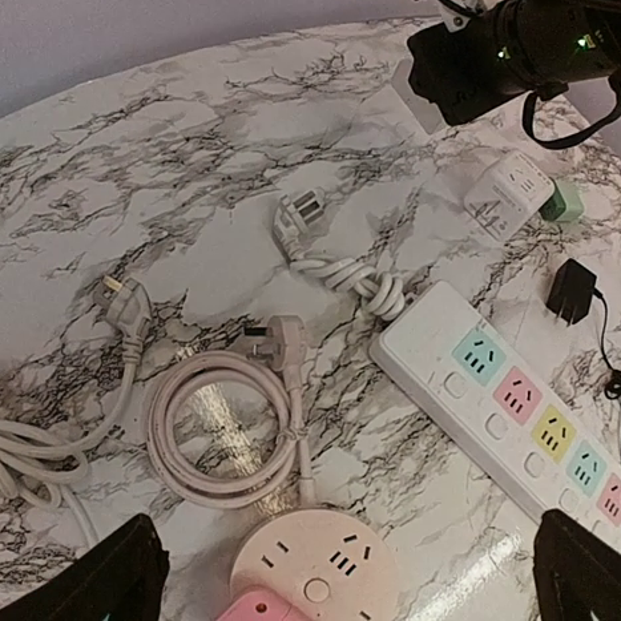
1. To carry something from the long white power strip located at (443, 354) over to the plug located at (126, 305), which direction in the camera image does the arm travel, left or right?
left
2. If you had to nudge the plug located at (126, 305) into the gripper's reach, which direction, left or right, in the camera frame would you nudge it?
right
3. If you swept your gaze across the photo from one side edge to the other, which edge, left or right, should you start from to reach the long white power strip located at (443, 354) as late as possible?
left
